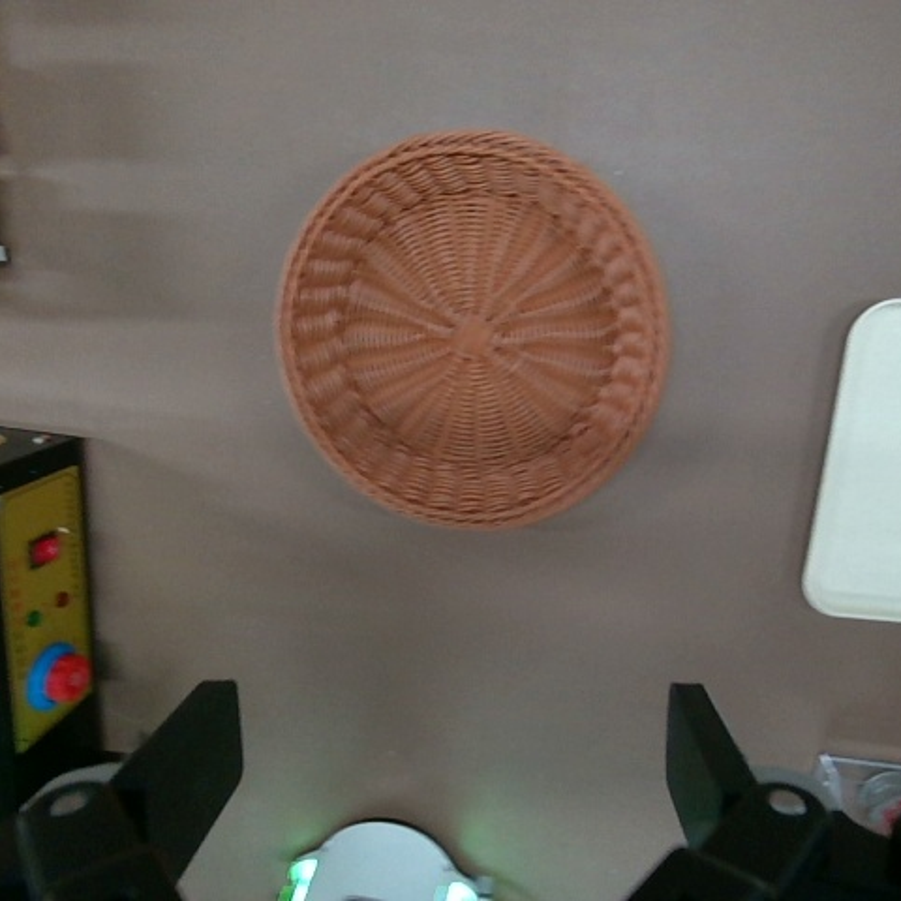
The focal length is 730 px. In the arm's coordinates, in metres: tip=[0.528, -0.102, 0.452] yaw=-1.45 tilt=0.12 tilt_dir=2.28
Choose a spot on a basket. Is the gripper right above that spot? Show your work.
Basket: pixel (473, 323)
Where the gripper would land: (550, 399)
Error right in the picture ≈ -0.060 m
Error up in the picture ≈ 0.061 m
Picture right, in the arm's axes = (cos(yaw), sin(yaw)) = (cos(-1.45), sin(-1.45)) = (0.121, -0.993)
Picture up, in the arm's axes = (-sin(yaw), cos(yaw)) = (0.993, 0.121)
Move = error right × picture right + error up × picture up = -0.060 × (0.121, -0.993) + 0.061 × (0.993, 0.121) = (0.053, 0.067) m
Goal = tip + move = (0.528, -0.102) + (0.053, 0.067) = (0.581, -0.035) m
Length of the move = √(0.053² + 0.067²) = 0.085 m
Lined up (within 0.02 m)? 0.085 ≥ 0.02, so no
